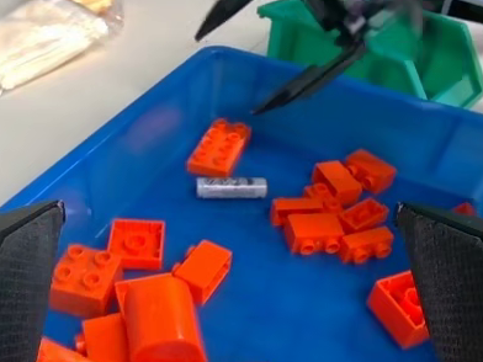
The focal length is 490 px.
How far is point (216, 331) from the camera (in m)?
0.240
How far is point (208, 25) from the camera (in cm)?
33.0
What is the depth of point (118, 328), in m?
0.222
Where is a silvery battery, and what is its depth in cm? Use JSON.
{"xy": [233, 187], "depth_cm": 31.0}
